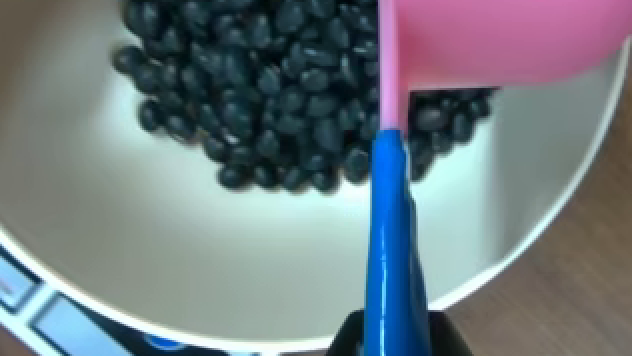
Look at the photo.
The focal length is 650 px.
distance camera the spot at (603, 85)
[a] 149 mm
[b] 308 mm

[a] 149 mm

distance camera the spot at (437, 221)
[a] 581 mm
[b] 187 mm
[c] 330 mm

[b] 187 mm

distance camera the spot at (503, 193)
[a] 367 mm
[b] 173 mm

[b] 173 mm

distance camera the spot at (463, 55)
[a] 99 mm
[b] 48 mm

[a] 99 mm

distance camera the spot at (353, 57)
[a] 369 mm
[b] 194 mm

[b] 194 mm

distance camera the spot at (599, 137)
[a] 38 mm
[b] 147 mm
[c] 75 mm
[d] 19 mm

[b] 147 mm

